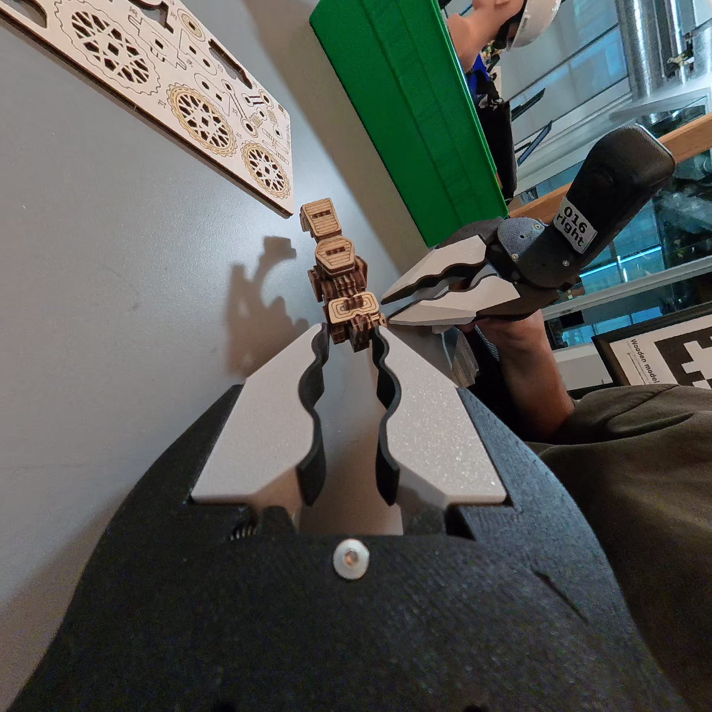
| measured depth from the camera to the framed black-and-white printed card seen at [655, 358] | 60.8 centimeters |
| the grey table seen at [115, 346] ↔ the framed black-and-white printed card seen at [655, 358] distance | 85.6 centimeters |
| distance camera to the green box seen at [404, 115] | 32.0 centimeters |
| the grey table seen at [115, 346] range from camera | 9.5 centimeters |
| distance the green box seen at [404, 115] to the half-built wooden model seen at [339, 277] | 28.8 centimeters |
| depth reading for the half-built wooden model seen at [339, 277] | 14.4 centimeters |
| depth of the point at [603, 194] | 19.3 centimeters |
